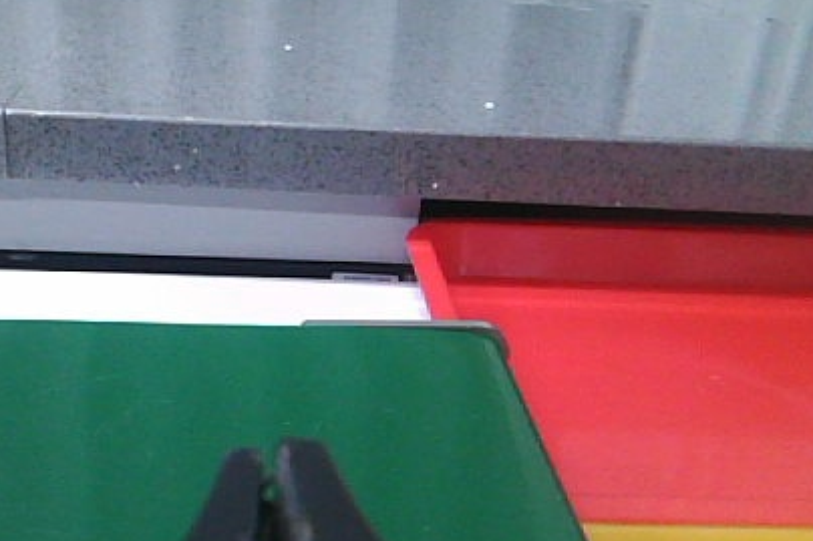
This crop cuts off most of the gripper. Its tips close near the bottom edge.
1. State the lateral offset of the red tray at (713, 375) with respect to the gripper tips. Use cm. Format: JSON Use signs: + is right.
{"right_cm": 21.2}
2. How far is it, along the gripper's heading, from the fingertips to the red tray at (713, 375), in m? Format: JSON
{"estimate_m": 0.338}
